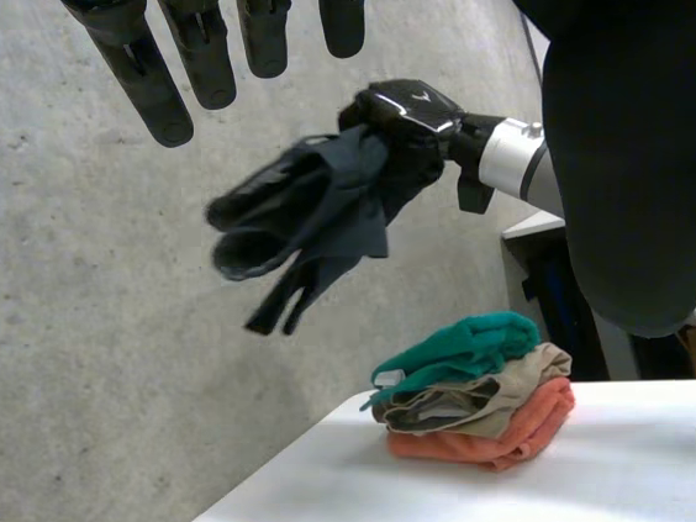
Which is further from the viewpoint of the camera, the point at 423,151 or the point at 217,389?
the point at 217,389

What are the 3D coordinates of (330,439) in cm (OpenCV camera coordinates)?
(-3.0, 30.5, 83.1)

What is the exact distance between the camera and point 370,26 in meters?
1.330

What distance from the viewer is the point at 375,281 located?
1.144 metres

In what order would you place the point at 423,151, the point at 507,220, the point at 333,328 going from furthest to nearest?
the point at 507,220
the point at 333,328
the point at 423,151

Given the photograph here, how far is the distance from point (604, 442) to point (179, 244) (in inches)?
25.75

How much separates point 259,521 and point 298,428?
0.821 ft

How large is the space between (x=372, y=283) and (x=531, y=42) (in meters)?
1.909

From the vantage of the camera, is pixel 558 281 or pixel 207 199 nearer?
pixel 207 199

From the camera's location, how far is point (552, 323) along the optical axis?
77.03 inches

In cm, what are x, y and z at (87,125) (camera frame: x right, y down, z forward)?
(-37.2, -19.4, 69.1)

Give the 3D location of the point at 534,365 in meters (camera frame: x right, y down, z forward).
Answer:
(0.243, 0.136, 0.625)

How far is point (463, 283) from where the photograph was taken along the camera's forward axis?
148.4 cm

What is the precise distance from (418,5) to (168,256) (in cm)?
128.4

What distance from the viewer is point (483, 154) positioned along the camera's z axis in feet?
1.453

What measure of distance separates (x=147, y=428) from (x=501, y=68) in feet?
6.639

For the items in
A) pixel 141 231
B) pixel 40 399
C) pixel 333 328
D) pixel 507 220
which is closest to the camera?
pixel 40 399

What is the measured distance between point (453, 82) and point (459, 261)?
2.186 ft

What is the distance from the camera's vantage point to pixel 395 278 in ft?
3.962

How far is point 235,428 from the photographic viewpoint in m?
0.790

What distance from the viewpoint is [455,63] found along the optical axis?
173.9 centimetres

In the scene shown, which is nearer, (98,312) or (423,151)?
(423,151)

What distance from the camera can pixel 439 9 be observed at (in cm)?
170.1
